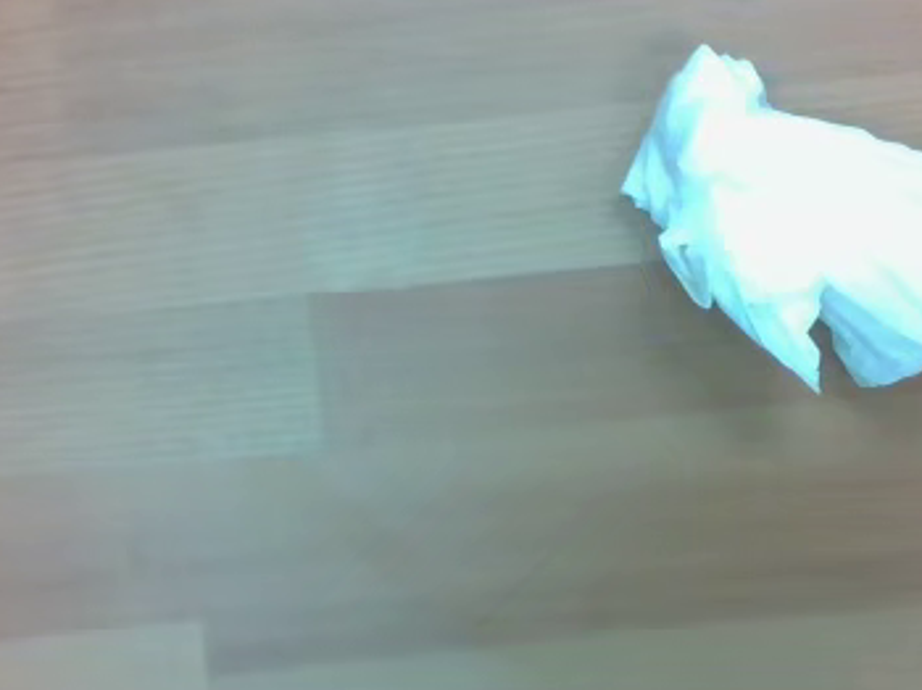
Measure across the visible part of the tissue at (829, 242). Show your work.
Physical span ≈ 5.9 cm
Opposite edges: (779, 361), (874, 138)
Span in pixels = √((874 − 779)² + (361 − 138)²) = 242 px
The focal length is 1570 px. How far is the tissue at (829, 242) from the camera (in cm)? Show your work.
Depth = focal length × physical span / span in pixels = 1570 × 5.9 / 242 = 38.3 cm
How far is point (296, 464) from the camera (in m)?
0.41
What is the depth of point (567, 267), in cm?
41.4
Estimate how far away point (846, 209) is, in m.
0.38
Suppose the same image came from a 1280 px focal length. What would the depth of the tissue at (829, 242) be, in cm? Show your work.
Depth = focal length × physical span / span in pixels = 1280 × 5.9 / 242 = 31.2 cm
